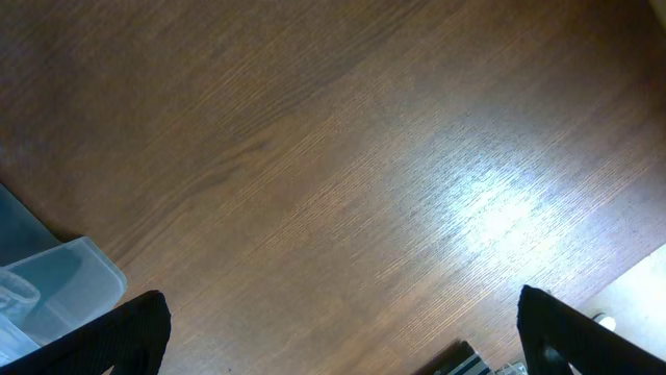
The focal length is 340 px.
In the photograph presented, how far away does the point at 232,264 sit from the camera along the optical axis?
0.349 m

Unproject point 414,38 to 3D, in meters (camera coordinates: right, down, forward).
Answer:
(0.081, -0.141, 0.320)

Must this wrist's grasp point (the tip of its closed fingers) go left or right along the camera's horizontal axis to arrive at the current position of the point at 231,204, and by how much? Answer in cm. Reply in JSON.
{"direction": "left", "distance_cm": 9.8}

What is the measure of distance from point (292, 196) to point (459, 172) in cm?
17.3

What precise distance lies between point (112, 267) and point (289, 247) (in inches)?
7.02

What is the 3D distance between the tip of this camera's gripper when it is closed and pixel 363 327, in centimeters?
30.8

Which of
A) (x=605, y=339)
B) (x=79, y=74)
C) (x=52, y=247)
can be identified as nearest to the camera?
(x=605, y=339)

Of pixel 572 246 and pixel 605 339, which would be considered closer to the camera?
pixel 605 339

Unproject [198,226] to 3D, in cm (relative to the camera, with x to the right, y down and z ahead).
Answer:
(-13.2, 4.0, 33.8)

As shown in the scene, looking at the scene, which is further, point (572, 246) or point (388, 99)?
point (572, 246)

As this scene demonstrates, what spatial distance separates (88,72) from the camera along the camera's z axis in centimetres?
30.3

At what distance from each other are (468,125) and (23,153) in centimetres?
42.9

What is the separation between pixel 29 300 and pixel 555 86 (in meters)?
0.502

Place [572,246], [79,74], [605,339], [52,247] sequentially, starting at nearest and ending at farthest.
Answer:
[605,339]
[79,74]
[52,247]
[572,246]

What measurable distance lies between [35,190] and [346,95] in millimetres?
310

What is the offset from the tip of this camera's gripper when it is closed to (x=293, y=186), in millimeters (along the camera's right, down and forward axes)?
(-36, -34, 244)

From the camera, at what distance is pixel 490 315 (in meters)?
0.384

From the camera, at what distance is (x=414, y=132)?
1.107ft

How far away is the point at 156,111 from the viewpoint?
31.4cm

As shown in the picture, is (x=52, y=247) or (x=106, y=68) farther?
(x=52, y=247)

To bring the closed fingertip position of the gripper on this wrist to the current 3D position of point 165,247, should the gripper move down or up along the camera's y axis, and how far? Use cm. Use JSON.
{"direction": "down", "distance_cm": 2.7}

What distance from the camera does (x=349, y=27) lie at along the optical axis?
314mm

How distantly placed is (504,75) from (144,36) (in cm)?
34.3

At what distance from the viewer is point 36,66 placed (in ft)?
0.981

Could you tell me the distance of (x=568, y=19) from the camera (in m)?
0.328

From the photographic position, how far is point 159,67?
307 millimetres

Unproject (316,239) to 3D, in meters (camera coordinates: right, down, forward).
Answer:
(-0.014, 0.055, 0.351)
